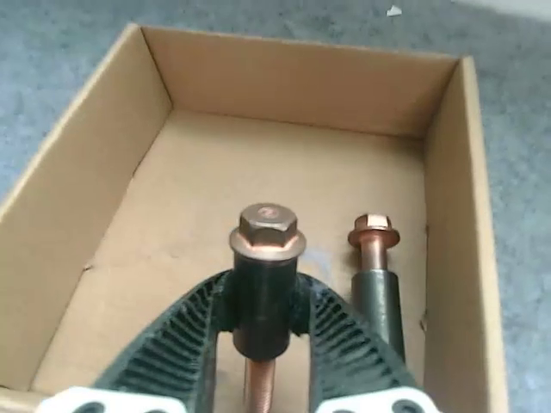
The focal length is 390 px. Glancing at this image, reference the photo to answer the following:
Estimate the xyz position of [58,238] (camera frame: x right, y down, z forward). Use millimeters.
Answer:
(-87, 12, 149)

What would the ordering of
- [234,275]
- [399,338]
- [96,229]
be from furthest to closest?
[96,229]
[399,338]
[234,275]

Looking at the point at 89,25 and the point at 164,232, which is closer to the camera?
the point at 164,232

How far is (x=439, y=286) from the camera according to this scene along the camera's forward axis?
0.141 metres

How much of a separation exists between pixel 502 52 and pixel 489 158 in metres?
0.088

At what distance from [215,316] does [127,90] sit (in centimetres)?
12.4

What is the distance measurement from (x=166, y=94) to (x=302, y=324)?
0.154 m

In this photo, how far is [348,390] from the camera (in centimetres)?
7.9

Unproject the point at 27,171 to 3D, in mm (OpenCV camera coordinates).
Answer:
(-88, -12, 132)

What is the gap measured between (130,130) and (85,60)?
10.5 cm

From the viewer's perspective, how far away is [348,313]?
10.0 centimetres

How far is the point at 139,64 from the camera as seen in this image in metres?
0.182

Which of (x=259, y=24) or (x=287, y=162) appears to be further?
(x=259, y=24)

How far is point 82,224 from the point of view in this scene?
0.161m

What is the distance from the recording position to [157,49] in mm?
185

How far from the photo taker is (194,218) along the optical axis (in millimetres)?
179

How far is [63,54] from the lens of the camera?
256 millimetres

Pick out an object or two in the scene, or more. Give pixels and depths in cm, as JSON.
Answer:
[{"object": "cardboard box", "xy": [215, 172], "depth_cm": 19.4}, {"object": "copper bolt", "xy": [267, 258], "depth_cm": 9.6}]
